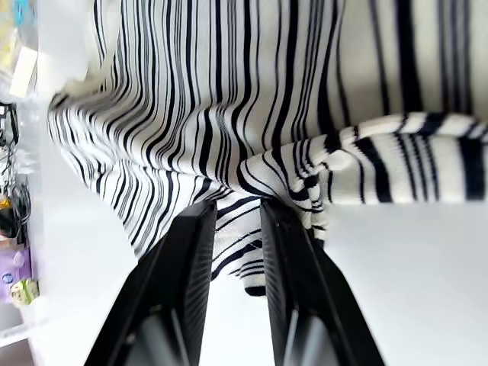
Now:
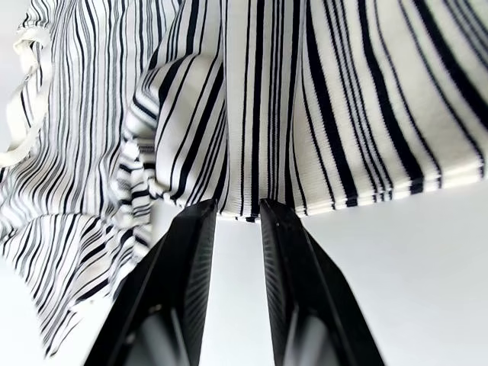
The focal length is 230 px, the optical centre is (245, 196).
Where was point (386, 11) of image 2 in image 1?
out of view
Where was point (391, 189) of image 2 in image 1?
moved
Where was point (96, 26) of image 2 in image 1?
out of view
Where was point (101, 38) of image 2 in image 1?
out of view
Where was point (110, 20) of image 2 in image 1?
out of view
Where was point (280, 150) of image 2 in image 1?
moved
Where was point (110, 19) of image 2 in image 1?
out of view
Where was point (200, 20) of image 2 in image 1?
out of view
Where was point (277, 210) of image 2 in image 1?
on the gripper
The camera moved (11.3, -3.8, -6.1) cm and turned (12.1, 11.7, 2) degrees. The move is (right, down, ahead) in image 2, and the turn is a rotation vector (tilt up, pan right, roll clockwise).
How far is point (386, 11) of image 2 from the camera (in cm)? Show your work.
In image 1: out of view, so can't triangulate
Depth by eye ~ 7.8 cm
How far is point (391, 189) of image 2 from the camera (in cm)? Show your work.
In image 1: it moved, so can't triangulate
Depth by eye ~ 7.9 cm
